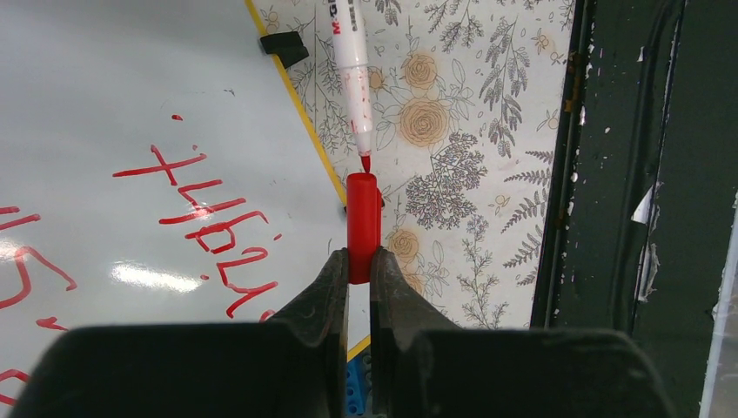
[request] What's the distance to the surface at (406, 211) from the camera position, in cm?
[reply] 32.3
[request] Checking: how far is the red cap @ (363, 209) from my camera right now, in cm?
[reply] 13.3
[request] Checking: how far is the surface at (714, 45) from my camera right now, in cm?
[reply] 27.4
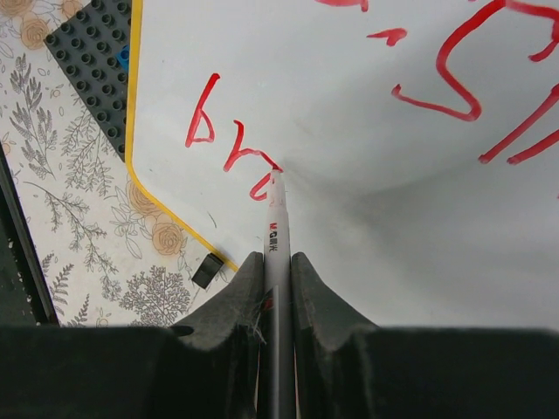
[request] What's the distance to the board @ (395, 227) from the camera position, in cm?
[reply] 17.7
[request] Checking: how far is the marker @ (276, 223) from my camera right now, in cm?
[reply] 14.8
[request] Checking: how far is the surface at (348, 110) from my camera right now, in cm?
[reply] 15.6
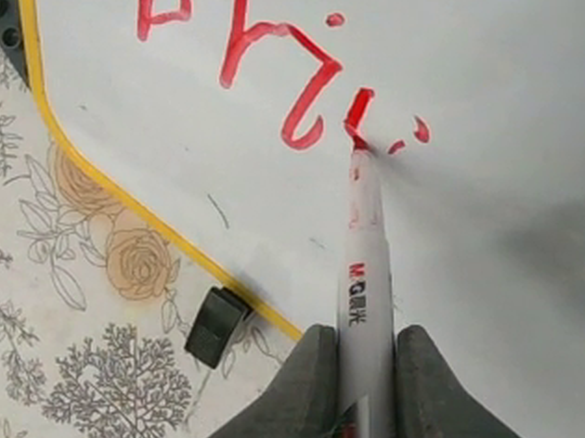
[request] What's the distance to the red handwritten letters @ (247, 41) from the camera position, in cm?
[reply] 19.3
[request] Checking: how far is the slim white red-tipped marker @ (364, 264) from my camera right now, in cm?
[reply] 14.8
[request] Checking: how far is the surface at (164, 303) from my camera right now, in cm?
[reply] 30.2
